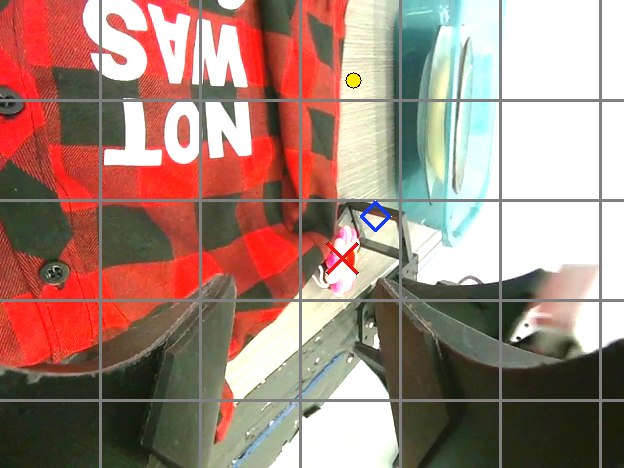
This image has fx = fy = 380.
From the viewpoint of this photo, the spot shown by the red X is 0.39m away.
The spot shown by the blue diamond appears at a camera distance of 0.43m.
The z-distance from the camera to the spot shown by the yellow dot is 0.40m.
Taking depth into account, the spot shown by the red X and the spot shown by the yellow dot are 0.19m apart.
